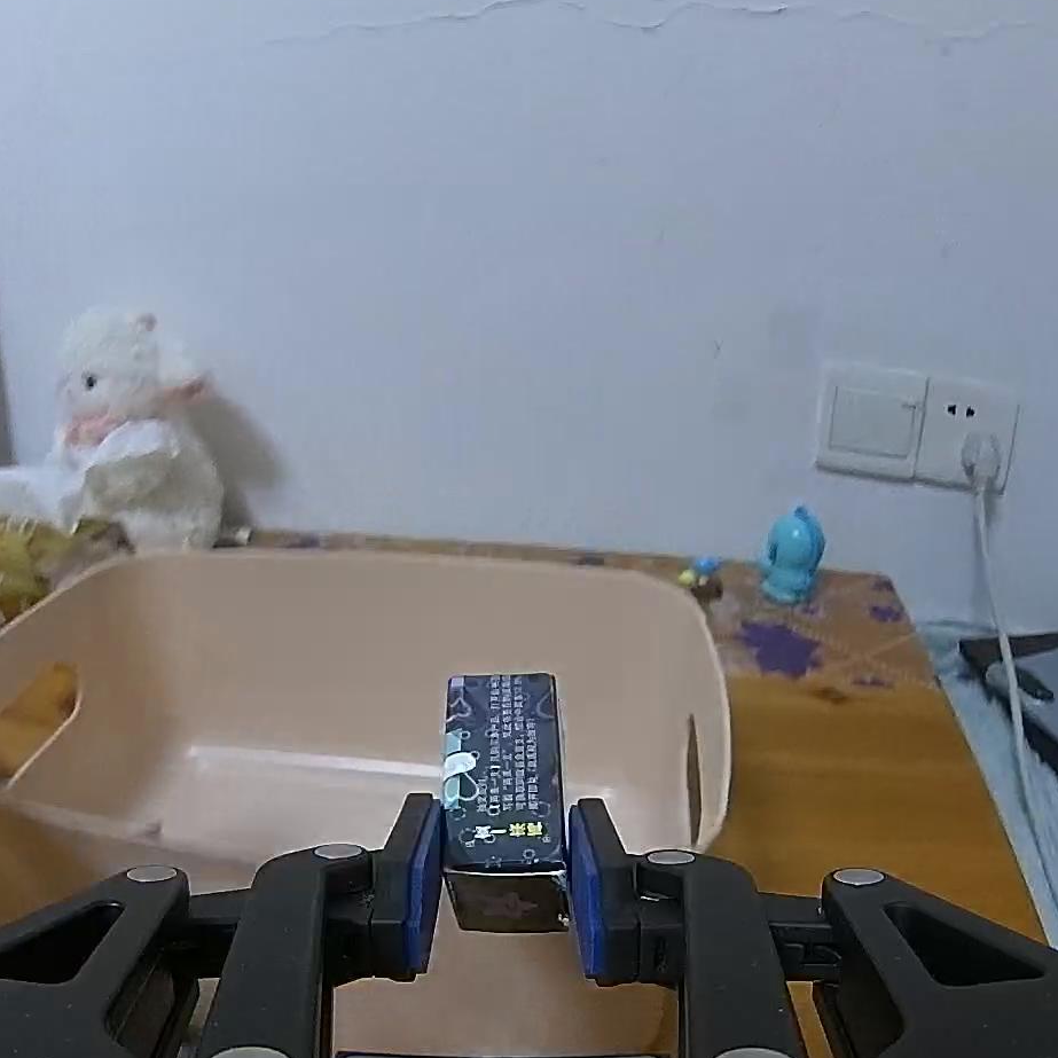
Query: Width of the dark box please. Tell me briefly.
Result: Approximately 1.9 centimeters.
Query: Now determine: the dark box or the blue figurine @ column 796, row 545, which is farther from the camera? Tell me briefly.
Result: That's the blue figurine.
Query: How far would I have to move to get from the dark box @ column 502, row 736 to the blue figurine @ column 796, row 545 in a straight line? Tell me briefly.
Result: Approximately 52.2 centimeters.
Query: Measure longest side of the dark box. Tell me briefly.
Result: Roughly 4.3 centimeters at its longest.
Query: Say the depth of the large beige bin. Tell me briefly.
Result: I'd say 43.3 centimeters.
